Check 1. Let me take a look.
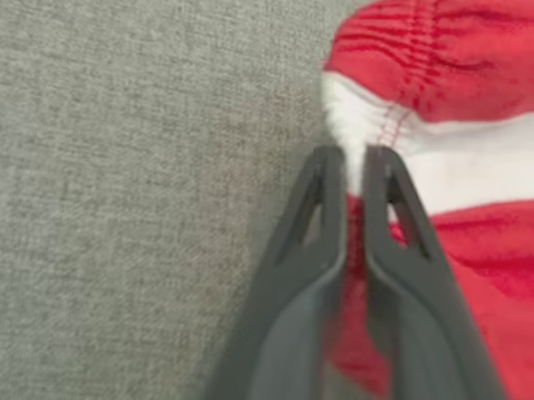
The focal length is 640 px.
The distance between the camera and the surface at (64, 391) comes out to 123 millimetres.
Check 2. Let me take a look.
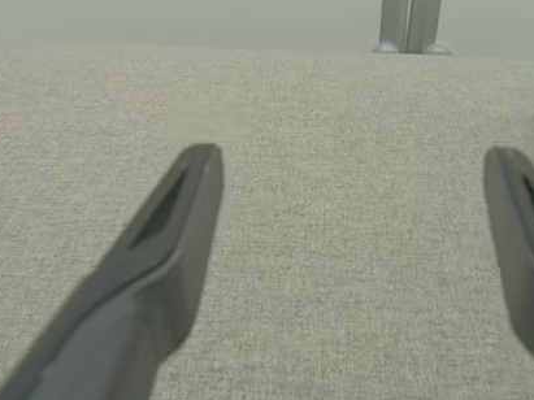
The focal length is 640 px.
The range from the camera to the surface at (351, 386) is 236 millimetres.
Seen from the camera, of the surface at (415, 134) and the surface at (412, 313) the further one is the surface at (415, 134).
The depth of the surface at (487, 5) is 754 millimetres.
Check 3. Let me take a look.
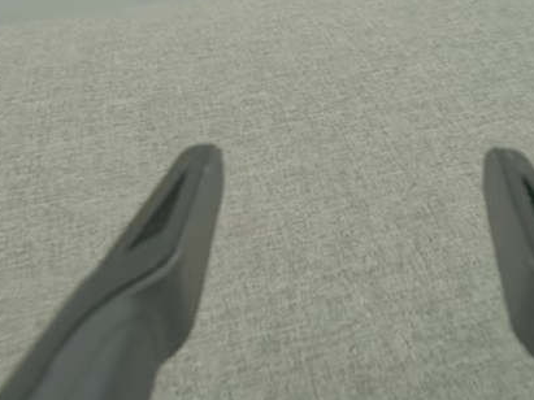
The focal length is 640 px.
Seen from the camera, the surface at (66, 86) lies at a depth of 264 millimetres.
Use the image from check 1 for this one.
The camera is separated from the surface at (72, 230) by 132 millimetres.
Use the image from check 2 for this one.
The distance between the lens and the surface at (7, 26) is 818 millimetres.
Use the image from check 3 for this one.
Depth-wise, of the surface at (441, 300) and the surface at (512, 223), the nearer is the surface at (512, 223).
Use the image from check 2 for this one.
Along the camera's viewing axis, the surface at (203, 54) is 472 millimetres out.
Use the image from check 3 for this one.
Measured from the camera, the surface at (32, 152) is 228 millimetres away.
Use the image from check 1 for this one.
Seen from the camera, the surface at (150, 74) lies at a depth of 148 millimetres.
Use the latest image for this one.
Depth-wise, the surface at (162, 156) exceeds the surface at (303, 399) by 70 millimetres.
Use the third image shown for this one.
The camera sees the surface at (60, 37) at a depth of 310 millimetres.
